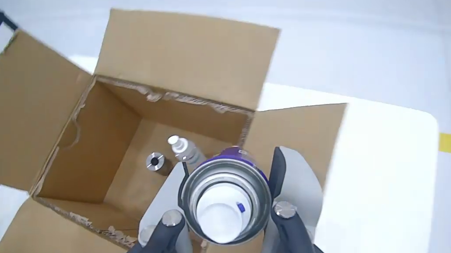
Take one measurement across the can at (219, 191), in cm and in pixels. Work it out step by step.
Real size ~ 4.1 cm
Edges: (200, 164), (253, 237)
Apparent size = sqrt((253 - 200)**2 + (237 - 164)**2) = 90 px
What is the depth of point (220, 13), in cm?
139.4
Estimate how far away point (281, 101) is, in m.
0.474
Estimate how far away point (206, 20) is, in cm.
31.9
